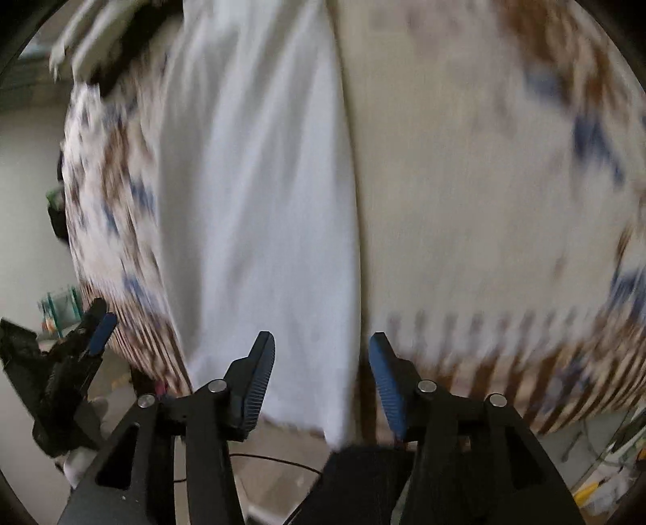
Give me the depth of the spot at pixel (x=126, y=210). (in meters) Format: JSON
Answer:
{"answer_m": 0.296}
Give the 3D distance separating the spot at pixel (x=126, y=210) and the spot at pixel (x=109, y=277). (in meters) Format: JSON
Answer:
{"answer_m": 0.203}
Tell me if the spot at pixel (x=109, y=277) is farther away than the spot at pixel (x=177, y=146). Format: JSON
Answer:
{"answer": true}
